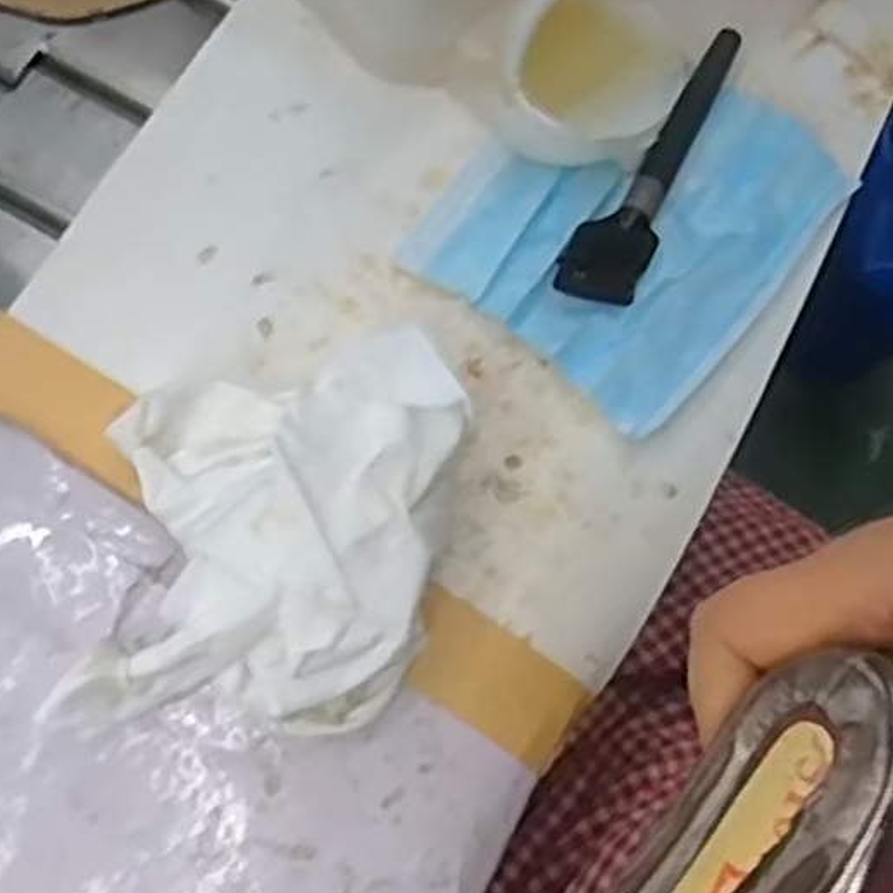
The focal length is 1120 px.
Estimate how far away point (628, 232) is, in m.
0.433
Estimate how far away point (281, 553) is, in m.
0.336
